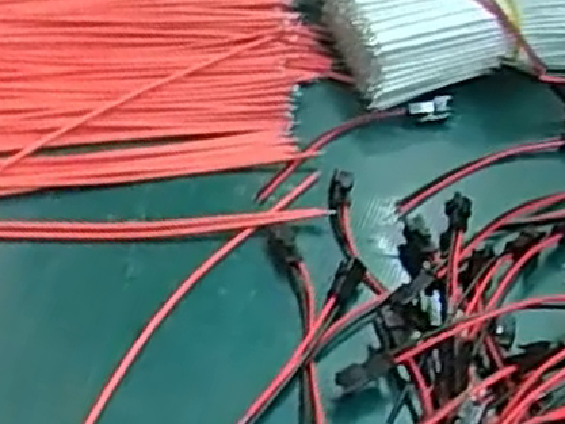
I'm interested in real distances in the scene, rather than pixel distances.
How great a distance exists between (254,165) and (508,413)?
14.2 centimetres

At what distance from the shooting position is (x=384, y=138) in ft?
1.344

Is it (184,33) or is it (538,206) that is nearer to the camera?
(538,206)

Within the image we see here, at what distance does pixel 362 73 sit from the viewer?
412 millimetres

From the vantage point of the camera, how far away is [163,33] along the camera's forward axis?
0.433 m

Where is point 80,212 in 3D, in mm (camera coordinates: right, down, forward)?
(-72, 0, 368)

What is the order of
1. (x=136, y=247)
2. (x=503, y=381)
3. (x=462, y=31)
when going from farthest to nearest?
(x=462, y=31) > (x=136, y=247) > (x=503, y=381)

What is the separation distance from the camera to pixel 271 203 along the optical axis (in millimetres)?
370

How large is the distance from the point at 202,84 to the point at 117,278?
106 millimetres

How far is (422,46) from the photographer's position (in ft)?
1.333

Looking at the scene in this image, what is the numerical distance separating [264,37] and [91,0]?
7.7cm

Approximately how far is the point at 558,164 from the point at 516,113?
2.7 cm

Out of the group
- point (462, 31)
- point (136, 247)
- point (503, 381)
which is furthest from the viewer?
point (462, 31)

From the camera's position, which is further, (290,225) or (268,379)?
(290,225)

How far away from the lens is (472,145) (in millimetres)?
414

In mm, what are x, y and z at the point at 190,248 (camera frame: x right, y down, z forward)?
(-32, 13, 356)

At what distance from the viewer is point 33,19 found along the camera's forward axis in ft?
1.409

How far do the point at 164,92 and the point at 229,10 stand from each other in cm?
5.5

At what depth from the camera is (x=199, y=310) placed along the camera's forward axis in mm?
338

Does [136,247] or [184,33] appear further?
[184,33]

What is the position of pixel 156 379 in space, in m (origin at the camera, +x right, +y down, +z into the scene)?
(-0.039, 0.052, 0.315)

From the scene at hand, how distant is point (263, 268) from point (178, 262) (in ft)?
0.097

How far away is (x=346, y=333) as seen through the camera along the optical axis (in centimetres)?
33.0
